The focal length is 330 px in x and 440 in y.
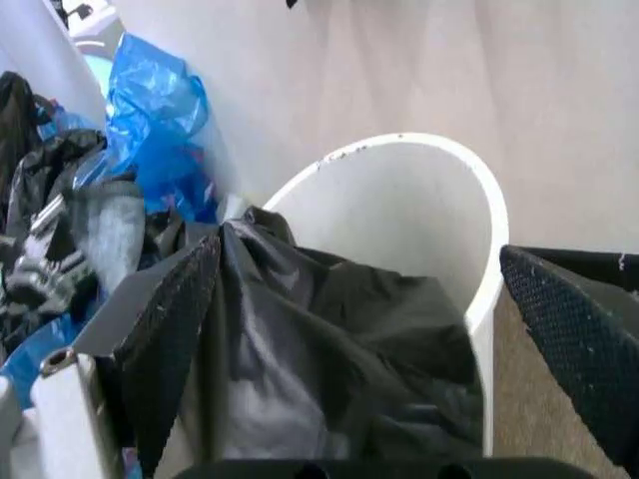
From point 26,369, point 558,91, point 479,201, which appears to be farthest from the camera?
point 26,369

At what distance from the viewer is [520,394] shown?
41.5cm

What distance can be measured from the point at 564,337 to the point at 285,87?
0.516 m

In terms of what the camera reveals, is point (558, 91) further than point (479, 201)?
Yes

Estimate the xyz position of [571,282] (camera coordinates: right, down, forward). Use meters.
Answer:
(0.068, 0.008, 0.085)

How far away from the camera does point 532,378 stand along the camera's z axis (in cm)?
42.1

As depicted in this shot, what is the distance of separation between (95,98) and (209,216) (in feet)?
2.437

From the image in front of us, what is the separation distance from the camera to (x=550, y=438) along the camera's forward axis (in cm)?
37.7

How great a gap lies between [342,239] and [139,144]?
1.379 feet

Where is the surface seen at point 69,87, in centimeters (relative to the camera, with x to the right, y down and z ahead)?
(-83.4, -39.4, 108.9)

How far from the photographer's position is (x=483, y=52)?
0.373 metres

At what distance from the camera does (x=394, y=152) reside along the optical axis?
0.359 meters

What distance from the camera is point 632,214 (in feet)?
1.249

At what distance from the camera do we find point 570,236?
0.432m

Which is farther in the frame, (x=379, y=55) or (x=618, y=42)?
(x=379, y=55)

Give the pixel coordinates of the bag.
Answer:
(330, 348)

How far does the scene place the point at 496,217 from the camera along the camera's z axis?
0.767ft

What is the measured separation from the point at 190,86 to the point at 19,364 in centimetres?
46.9

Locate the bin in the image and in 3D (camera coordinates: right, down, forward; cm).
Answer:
(439,200), at (13.0, -3.3, 34.0)
